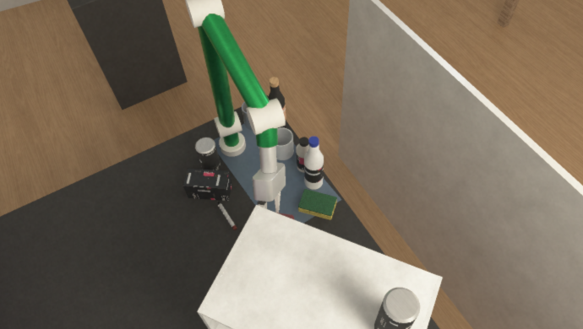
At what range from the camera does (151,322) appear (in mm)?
1381

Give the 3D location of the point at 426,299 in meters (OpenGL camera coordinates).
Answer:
(0.232, -0.233, -0.854)

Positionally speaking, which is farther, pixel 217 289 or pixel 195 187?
pixel 195 187

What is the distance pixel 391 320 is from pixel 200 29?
805mm

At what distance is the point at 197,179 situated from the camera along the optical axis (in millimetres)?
1555

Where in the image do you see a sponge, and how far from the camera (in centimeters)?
(318, 204), 154.1 centimeters

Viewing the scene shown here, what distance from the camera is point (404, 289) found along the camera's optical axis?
727mm

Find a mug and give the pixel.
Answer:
[283,139]

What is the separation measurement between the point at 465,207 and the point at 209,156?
86.6 centimetres

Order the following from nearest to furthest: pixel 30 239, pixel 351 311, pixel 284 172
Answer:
pixel 351 311 < pixel 284 172 < pixel 30 239

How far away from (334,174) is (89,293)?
1.350 m

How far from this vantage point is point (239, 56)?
3.723 feet

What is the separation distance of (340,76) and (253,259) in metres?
2.063

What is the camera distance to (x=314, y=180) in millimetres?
1564

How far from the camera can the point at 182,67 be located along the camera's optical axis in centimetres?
274.6

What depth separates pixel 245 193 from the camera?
1.611 meters

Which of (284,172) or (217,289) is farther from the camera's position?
(284,172)

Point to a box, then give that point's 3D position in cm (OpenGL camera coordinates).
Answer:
[208, 184], at (-26.6, -6.3, -154.3)

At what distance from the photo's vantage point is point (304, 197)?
1.556m

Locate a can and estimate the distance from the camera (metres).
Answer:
[208, 153], 1.568 metres

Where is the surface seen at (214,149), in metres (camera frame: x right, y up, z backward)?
(-0.252, 0.048, -1.578)
